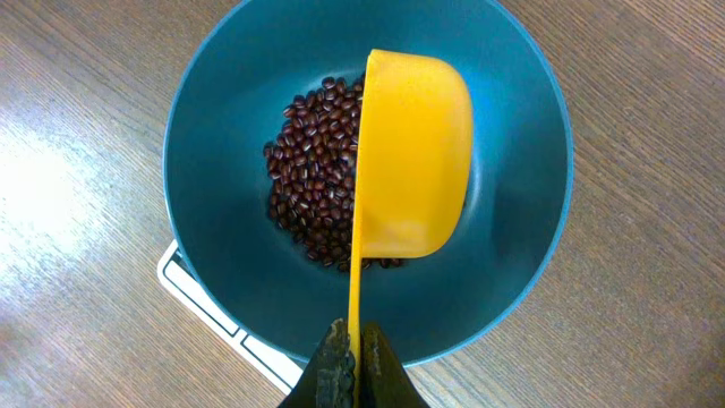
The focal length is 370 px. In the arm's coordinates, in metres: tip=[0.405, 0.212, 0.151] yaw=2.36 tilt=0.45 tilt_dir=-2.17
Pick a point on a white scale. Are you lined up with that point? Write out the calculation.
White scale: at (270, 362)
Where the gripper would land: (378, 265)
Gap right in the image ≈ -0.072 m
Gap up in the image ≈ -0.070 m
Image right, in the arm's axes = (cos(yaw), sin(yaw)) = (cos(2.36), sin(2.36)) = (-0.710, 0.704)
Image up, in the arm's axes = (-sin(yaw), cos(yaw)) = (-0.704, -0.710)
Move = gap right × image right + gap up × image up = -0.072 × (-0.710, 0.704) + (-0.070) × (-0.704, -0.710) = (0.100, -0.001) m
Target = tip + move = (0.405, 0.212) + (0.100, -0.001) = (0.505, 0.211) m
Distance to move = √(0.100² + (-0.001)²) = 0.100 m
Lined up (within 0.02 m)? 0.100 ≥ 0.02, so no
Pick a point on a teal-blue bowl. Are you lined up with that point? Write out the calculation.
Teal-blue bowl: at (286, 43)
Where the gripper would land: (378, 265)
Gap right in the image ≈ -0.046 m
Gap up in the image ≈ 0.115 m
Image right, in the arm's axes = (cos(yaw), sin(yaw)) = (cos(2.36), sin(2.36)) = (-0.710, 0.704)
Image up, in the arm's axes = (-sin(yaw), cos(yaw)) = (-0.704, -0.710)
Move = gap right × image right + gap up × image up = -0.046 × (-0.710, 0.704) + 0.115 × (-0.704, -0.710) = (-0.048, -0.114) m
Target = tip + move = (0.405, 0.212) + (-0.048, -0.114) = (0.357, 0.098) m
Distance to move = √((-0.048)² + (-0.114)²) = 0.124 m
Lined up (within 0.02 m)? 0.124 ≥ 0.02, so no
